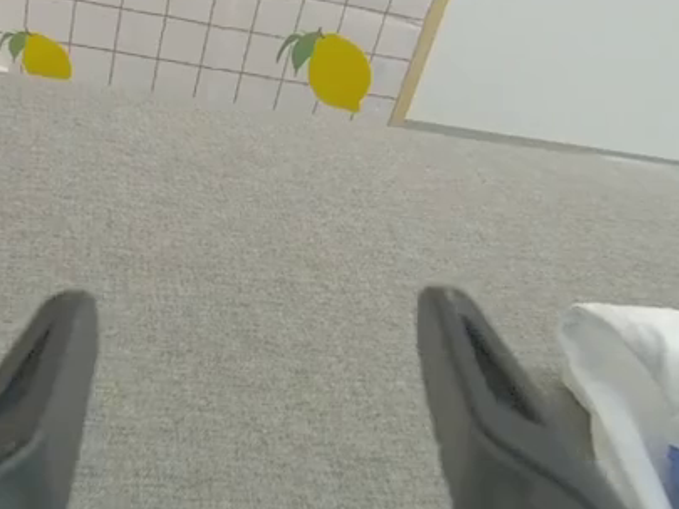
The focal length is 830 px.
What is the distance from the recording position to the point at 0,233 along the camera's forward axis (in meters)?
0.28

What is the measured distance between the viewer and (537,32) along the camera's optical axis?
118.8 cm

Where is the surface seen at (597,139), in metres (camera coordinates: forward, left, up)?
(1.306, -0.386, 0.175)

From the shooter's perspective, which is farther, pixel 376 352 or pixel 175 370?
pixel 376 352

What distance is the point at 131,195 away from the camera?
1.057 feet

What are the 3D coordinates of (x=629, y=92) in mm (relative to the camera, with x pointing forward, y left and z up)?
(1286, -426, 242)

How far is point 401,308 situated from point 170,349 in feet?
0.31

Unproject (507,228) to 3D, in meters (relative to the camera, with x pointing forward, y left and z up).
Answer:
(0.390, -0.076, 0.012)

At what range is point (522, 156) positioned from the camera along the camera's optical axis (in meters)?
0.49

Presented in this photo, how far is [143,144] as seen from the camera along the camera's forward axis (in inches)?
14.35

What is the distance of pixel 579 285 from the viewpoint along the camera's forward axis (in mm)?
363

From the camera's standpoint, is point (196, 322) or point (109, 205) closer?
point (196, 322)

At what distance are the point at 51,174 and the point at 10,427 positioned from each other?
25.5cm

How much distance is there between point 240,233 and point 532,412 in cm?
23.9

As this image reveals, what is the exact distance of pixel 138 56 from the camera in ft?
2.93

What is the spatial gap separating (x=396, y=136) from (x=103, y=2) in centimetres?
52.0

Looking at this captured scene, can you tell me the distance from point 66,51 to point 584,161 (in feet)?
1.94

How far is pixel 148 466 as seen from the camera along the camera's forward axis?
0.22 m

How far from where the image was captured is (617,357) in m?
0.27

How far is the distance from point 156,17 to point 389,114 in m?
0.30
